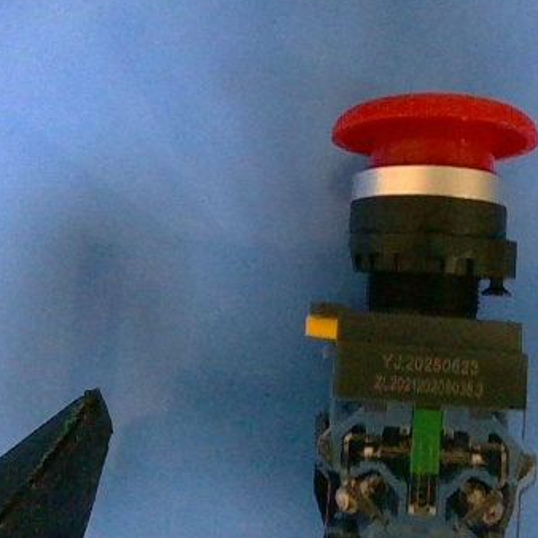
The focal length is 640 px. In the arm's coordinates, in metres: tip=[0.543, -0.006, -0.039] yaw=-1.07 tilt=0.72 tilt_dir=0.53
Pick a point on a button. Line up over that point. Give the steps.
Button: pixel (427, 338)
Where the gripper would land: (354, 401)
Offset right in the image ~ 0.012 m
Offset up in the image ~ 0.011 m
Image right, in the arm's axes = (cos(yaw), sin(yaw)) = (cos(-1.07), sin(-1.07)) = (0.480, -0.877)
Image up, in the arm's axes = (-sin(yaw), cos(yaw)) = (0.877, 0.480)
Move = offset right * image right + offset up * image up = 0.012 * (0.480, -0.877) + 0.011 * (0.877, 0.480) = (0.015, -0.005) m
New position = tip + move = (0.543, -0.006) + (0.015, -0.005) = (0.558, -0.011) m
Distance to move = sqrt(0.015**2 + (-0.005)**2) = 0.016 m
Lined up before the move (within 0.02 m)? 0.016 < 0.02, so yes
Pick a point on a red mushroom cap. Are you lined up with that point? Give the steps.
Red mushroom cap: pixel (433, 129)
Where the gripper would land: (354, 401)
Offset right in the image ~ 0.013 m
Offset up in the image ~ 0.044 m
Image right, in the arm's axes = (cos(yaw), sin(yaw)) = (cos(-1.07), sin(-1.07)) = (0.480, -0.877)
Image up, in the arm's axes = (-sin(yaw), cos(yaw)) = (0.877, 0.480)
Move = offset right * image right + offset up * image up = 0.013 * (0.480, -0.877) + 0.044 * (0.877, 0.480) = (0.045, 0.010) m
New position = tip + move = (0.543, -0.006) + (0.045, 0.010) = (0.588, 0.004) m
Distance to move = sqrt(0.045**2 + 0.010**2) = 0.046 m
Lined up (within 0.02 m)? 0.046 >= 0.02, so no
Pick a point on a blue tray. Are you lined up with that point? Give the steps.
Blue tray: pixel (27, 194)
Where the gripper would land: (354, 401)
Offset right in the image ~ -0.069 m
Offset up in the image ~ 0.042 m
Image right, in the arm's axes = (cos(yaw), sin(yaw)) = (cos(-1.07), sin(-1.07)) = (0.480, -0.877)
Image up, in the arm's axes = (-sin(yaw), cos(yaw)) = (0.877, 0.480)
Move = offset right * image right + offset up * image up = -0.069 * (0.480, -0.877) + 0.042 * (0.877, 0.480) = (0.004, 0.081) m
New position = tip + move = (0.543, -0.006) + (0.004, 0.081) = (0.547, 0.075) m
Distance to move = sqrt(0.004**2 + 0.081**2) = 0.081 m
Lined up (within 0.02 m)? 0.081 >= 0.02, so no
